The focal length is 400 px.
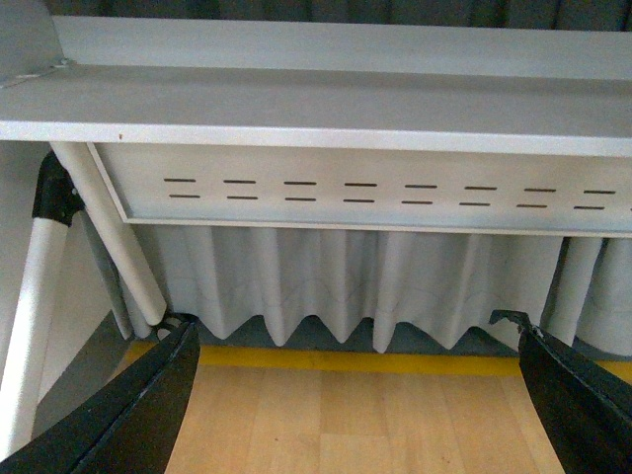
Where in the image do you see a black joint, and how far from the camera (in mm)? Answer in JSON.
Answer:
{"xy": [54, 193], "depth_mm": 540}

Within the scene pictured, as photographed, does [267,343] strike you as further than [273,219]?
Yes

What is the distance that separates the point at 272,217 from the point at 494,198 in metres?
0.35

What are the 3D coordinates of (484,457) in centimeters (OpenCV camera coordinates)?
(28.1, 35.9, 65.1)

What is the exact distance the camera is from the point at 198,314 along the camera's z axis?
0.84m

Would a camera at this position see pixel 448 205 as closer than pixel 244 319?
Yes

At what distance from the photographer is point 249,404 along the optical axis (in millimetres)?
727

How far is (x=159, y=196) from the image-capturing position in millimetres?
607

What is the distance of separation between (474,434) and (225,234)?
0.57 metres

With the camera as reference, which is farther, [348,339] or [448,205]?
[348,339]

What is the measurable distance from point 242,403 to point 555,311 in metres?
0.62

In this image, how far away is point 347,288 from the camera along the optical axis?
2.550 ft

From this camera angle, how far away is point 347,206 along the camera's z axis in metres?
0.62

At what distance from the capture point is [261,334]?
2.792 ft

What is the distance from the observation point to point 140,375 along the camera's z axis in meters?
0.08

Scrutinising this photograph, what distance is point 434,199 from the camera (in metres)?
0.60

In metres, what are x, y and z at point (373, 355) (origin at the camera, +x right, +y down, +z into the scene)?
(0.121, 0.235, 0.823)

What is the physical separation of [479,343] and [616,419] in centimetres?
82.8
